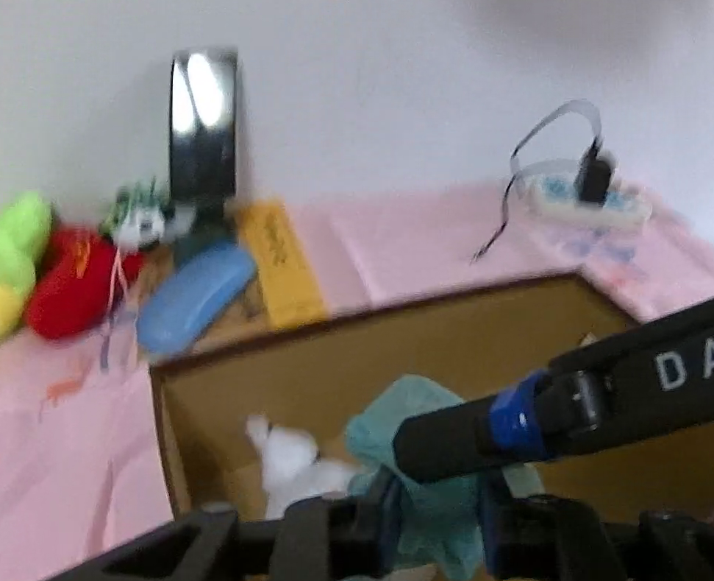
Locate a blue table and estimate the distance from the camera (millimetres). Blue table not found.
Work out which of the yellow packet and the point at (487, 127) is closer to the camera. The yellow packet.
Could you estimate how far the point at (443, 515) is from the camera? 138 mm.
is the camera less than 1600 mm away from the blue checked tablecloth Not found.
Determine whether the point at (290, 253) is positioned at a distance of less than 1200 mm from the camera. Yes.
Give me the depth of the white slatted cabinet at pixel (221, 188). Not in this picture.
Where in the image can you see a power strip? (588, 210)
